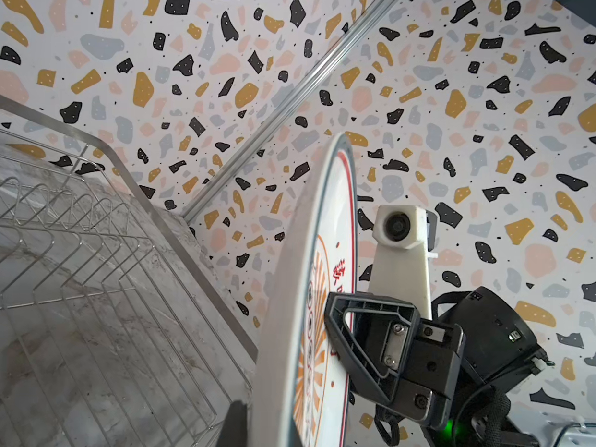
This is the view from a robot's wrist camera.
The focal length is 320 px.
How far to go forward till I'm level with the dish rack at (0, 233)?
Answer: 273 millimetres
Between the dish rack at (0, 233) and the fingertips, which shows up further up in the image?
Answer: the dish rack at (0, 233)
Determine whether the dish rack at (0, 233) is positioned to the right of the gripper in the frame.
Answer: no
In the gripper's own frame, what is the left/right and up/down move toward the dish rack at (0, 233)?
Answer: left 287 millimetres, down 72 millimetres
